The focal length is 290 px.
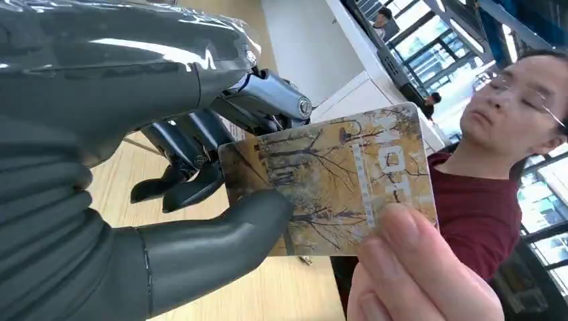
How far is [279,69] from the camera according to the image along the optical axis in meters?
0.852

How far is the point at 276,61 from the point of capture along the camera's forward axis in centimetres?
89.2
